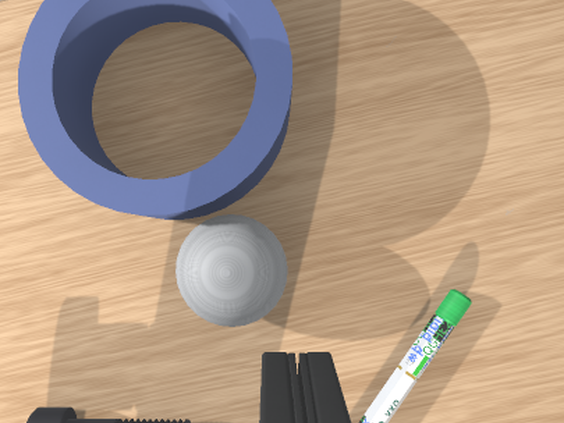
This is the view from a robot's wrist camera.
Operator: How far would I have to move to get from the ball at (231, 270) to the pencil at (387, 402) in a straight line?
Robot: The Euclidean distance from the ball at (231, 270) to the pencil at (387, 402) measures 3.5 inches.
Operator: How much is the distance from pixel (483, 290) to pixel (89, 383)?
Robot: Taking depth into account, pixel (483, 290) and pixel (89, 383) are 6.8 inches apart.
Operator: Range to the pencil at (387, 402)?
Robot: From the viewpoint of this photo, the pencil at (387, 402) is 9.8 inches away.
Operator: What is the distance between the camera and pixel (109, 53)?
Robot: From the lens, pixel (109, 53) is about 10.3 inches away.
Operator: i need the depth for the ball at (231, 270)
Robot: The estimated depth of the ball at (231, 270) from the camera is 8.5 inches.
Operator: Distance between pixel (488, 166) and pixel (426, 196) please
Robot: A straight line from pixel (488, 166) to pixel (426, 196) would be 1.1 inches long.
